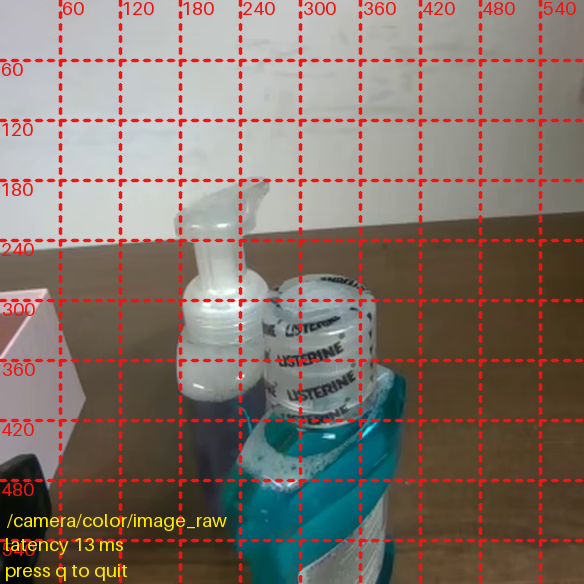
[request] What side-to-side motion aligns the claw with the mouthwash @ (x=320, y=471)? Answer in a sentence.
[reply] The side offset from the fingertips to the mouthwash @ (x=320, y=471) works out to 0.2 inches right.
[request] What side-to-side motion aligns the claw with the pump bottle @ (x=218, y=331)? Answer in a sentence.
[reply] Taken left-right from the claw, the pump bottle @ (x=218, y=331) is located 1.5 inches left.
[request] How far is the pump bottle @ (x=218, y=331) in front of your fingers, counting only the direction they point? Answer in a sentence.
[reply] The gripper's remaining advance to be level with the pump bottle @ (x=218, y=331) is 5.4 inches.
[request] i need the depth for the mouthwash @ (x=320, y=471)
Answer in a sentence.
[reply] The image puts the mouthwash @ (x=320, y=471) at a depth of 5.7 inches.
